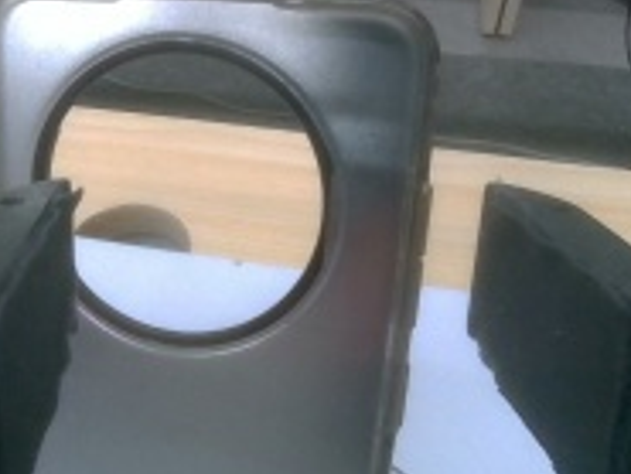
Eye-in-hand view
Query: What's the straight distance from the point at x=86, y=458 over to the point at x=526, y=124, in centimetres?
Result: 136.5 cm
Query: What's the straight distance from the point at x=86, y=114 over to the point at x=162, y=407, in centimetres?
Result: 23.8 cm
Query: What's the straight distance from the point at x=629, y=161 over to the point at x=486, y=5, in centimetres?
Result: 45.2 cm
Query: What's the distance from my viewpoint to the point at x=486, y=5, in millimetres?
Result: 1571 mm
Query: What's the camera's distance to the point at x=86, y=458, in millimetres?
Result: 137 mm
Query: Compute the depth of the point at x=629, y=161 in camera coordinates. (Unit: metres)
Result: 1.352 m
